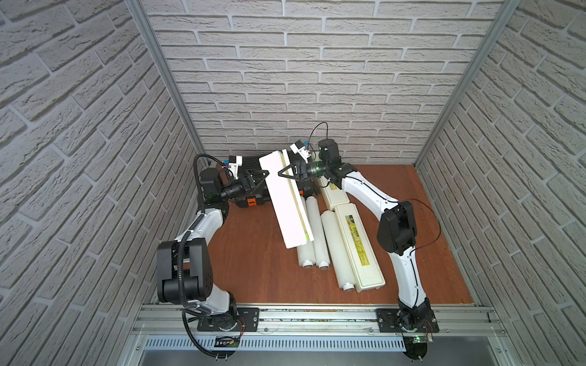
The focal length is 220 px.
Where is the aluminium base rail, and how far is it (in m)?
(291, 322), 0.769 m
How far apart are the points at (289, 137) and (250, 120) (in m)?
0.213
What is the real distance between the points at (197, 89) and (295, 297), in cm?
93.7
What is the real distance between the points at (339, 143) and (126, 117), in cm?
90.1
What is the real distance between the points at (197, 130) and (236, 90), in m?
0.318
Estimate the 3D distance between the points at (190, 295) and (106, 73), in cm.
64.7
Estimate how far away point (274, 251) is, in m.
0.907
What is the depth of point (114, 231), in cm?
65.0
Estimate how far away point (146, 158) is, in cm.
77.8
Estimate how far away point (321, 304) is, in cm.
80.3
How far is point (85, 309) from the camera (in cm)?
57.0
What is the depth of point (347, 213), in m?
0.937
